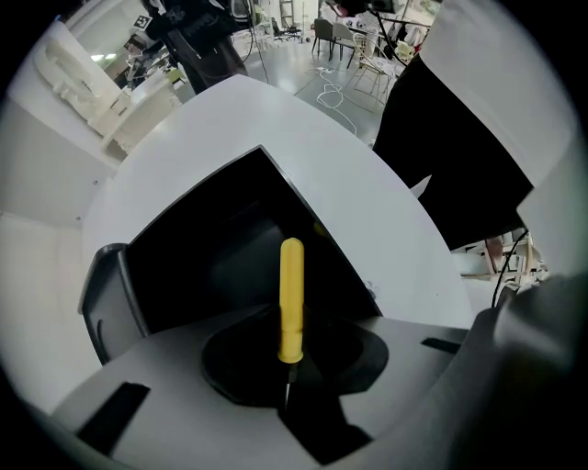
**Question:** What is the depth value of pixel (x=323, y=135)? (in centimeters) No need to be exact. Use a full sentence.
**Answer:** Pixel (x=323, y=135) has a depth from the camera of 14 cm.

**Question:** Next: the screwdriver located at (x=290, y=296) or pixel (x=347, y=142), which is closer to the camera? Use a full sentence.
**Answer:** Between the screwdriver located at (x=290, y=296) and pixel (x=347, y=142), the lens is nearest to the screwdriver located at (x=290, y=296).

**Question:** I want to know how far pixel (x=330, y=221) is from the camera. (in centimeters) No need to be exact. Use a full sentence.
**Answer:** The range from the camera to pixel (x=330, y=221) is 12 cm.

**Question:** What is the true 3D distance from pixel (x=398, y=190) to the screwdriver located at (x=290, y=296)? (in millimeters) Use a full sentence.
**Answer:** The vector from pixel (x=398, y=190) to the screwdriver located at (x=290, y=296) has a length of 151 mm.

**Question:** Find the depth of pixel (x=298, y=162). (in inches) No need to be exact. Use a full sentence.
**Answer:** Looking through the camera, pixel (x=298, y=162) is about 5 in away.

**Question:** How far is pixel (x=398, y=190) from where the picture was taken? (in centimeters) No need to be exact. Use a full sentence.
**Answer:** Measured from the camera, pixel (x=398, y=190) is 13 cm away.

